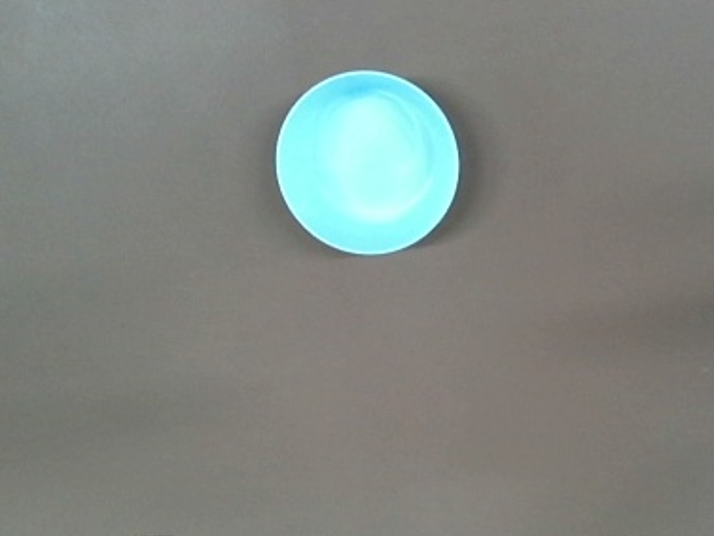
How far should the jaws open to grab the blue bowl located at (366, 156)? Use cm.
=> 12 cm
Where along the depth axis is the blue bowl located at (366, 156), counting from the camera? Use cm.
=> About 52 cm.
